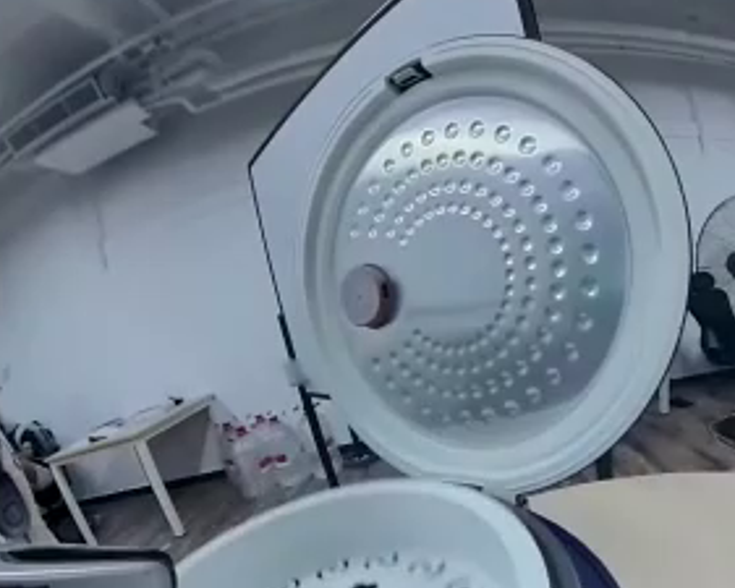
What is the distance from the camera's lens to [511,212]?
0.688 ft

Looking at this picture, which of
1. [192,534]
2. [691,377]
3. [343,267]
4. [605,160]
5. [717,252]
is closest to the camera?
[605,160]

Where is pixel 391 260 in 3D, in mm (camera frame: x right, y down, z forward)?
(15, -22, 270)

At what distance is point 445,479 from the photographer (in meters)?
0.224

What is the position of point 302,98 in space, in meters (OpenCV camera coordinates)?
(-0.192, -0.545, 1.148)

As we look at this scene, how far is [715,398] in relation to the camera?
2147 mm

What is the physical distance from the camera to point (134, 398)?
3.378 metres

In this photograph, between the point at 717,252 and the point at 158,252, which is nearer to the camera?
the point at 717,252

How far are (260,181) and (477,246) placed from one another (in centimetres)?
138.5

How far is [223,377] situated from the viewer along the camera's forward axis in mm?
3213

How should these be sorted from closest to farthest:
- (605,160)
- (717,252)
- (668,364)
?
1. (668,364)
2. (605,160)
3. (717,252)

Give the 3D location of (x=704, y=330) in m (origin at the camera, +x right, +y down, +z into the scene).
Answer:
(2.566, 0.101, 2.386)

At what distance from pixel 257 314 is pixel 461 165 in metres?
3.090

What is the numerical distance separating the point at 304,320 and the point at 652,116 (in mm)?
3606

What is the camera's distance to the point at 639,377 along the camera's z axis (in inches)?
5.73

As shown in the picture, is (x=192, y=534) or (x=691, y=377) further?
(x=691, y=377)

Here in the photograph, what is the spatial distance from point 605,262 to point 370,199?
16.2cm

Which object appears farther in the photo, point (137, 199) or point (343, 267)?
point (137, 199)

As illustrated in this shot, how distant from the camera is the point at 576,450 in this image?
0.165m

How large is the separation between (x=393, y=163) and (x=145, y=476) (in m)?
3.892

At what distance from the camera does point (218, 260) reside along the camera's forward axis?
3.259 m

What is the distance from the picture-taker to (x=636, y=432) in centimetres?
201.9

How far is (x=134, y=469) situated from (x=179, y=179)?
7.997 ft
